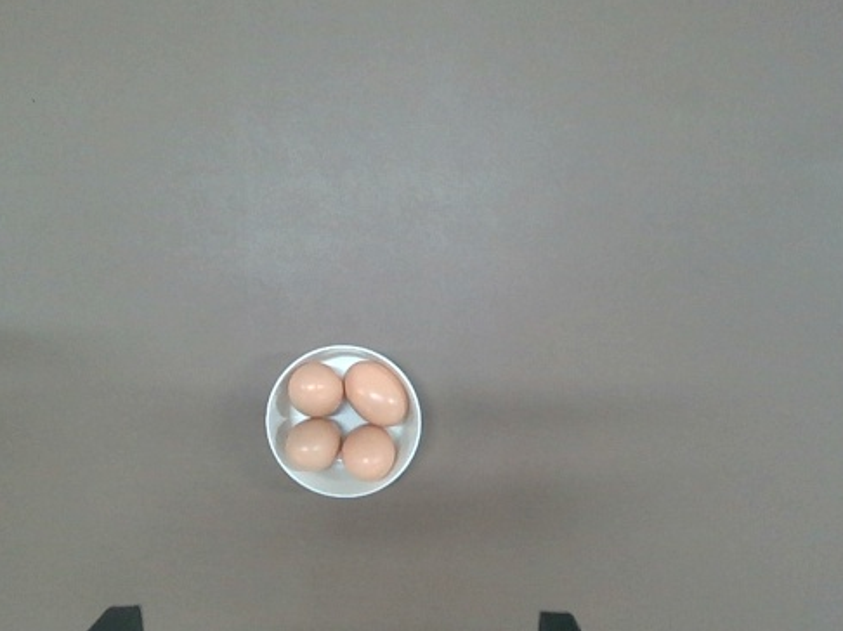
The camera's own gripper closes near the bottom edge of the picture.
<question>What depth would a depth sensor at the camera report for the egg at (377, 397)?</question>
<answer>About 513 mm from the camera.</answer>
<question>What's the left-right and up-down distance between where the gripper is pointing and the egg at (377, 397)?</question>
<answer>That's 4 mm to the right and 9 mm up.</answer>
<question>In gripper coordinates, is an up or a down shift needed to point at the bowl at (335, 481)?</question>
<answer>In the end effector's frame, pointing straight at the bowl at (335, 481) requires the gripper to move down.</answer>
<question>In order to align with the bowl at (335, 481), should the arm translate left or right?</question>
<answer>That's left.</answer>
